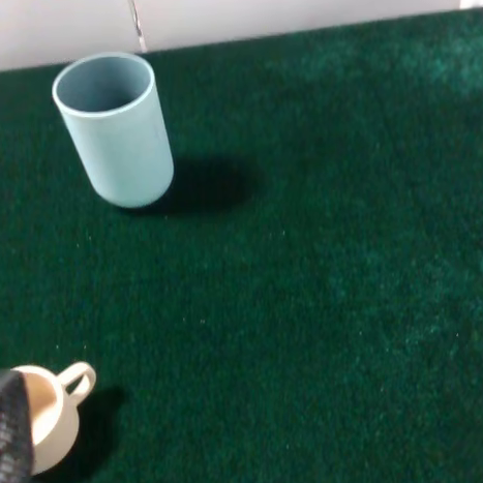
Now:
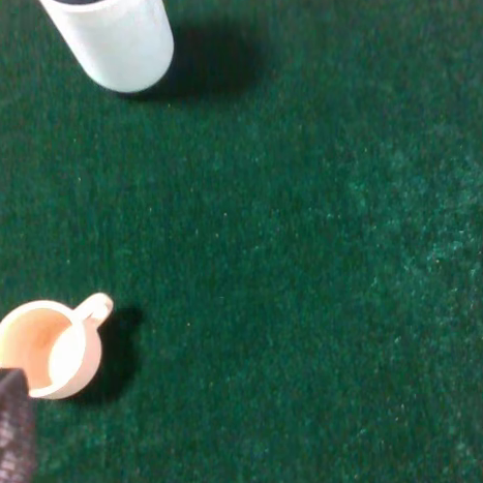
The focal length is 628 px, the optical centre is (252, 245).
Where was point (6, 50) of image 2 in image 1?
[28, 179]
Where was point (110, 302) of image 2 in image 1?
[92, 373]
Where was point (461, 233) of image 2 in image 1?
[437, 318]
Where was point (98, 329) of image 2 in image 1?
[78, 406]
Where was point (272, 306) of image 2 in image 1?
[255, 385]
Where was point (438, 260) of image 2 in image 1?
[416, 341]
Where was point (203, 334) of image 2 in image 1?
[184, 413]
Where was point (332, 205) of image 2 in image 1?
[313, 295]
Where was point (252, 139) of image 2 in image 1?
[240, 242]
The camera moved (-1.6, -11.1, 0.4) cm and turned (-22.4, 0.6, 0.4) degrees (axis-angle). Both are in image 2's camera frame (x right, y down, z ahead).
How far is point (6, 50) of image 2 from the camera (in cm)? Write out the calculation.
Match in image 1: (28, 179)
Lens distortion: small
Corrected for the turn = (28, 179) rotated by (22.4, -0.6, -0.4) degrees = (-11, -94)
Shift in y = -94 - 50 = -144 px
Pixels from centre = -94 - 245 = -339 px
Depth = (focal length * move down - pixels from centre * move ahead) / shift = (628 * (-11.1) - (-339) * 0.4) / (-144) = (-6970.8 - (-135.6)) / (-144) = -6835.2 / (-144) = 47.5 cm
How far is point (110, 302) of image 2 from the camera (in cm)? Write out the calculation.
Match in image 1: (92, 373)
Lens distortion: small
Corrected for the turn = (92, 373) rotated by (22.4, -0.6, -0.4) degrees = (85, 125)
Shift in y = 125 - 302 = -177 px
Pixels from centre = 125 - 245 = -120 px
Depth = (focal length * move down - pixels from centre * move ahead) / shift = (628 * (-11.1) - (-120) * 0.4) / (-177) = (-6970.8 - (-48)) / (-177) = -6922.8 / (-177) = 39.1 cm
